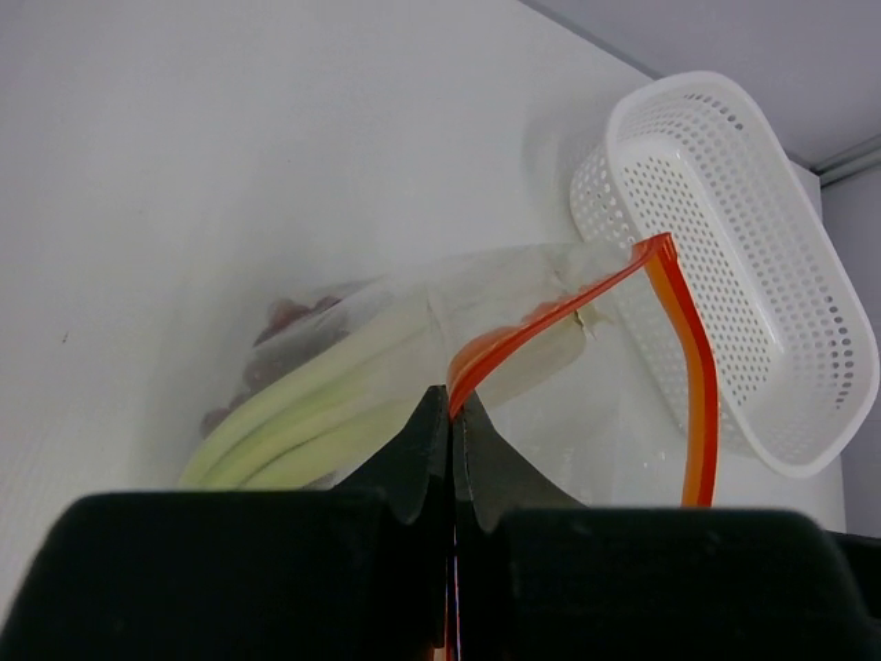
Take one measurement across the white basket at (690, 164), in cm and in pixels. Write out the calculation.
Actual span ≈ 36.0 cm
Edges: (622, 100), (850, 438)
Span in the image = sqrt((850 - 622)^2 + (438 - 100)^2) = 408 px
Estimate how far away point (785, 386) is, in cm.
56.2
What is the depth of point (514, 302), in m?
0.449
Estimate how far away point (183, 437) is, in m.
0.324
